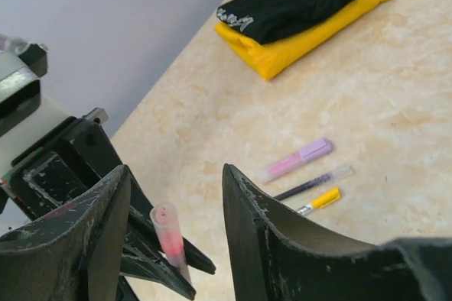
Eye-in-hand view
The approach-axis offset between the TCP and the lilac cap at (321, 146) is 20.7 centimetres.
